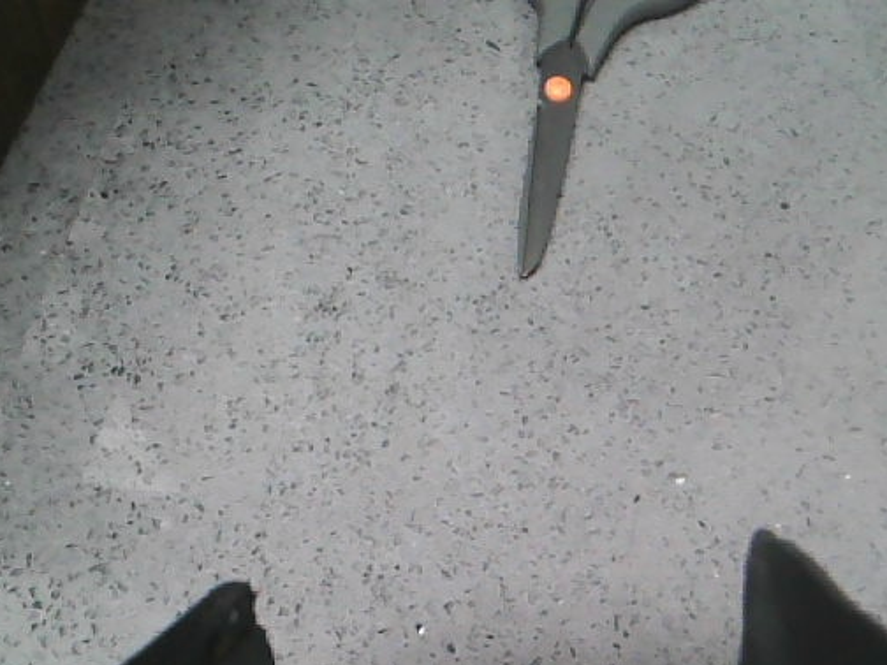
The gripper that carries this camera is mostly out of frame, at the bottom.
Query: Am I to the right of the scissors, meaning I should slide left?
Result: No.
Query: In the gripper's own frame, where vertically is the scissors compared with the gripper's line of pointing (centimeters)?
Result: Up by 8.7 centimeters.
